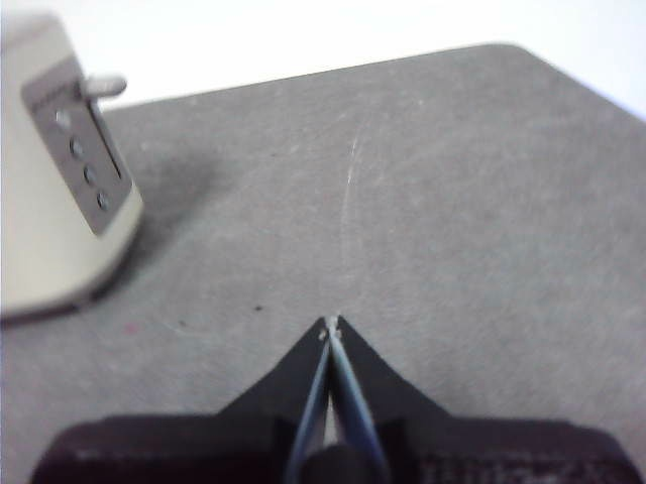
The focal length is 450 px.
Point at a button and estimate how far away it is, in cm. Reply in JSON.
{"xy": [105, 88], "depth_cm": 32.7}
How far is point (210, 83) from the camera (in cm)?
73.8
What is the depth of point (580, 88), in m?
0.524
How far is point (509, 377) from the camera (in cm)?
24.1
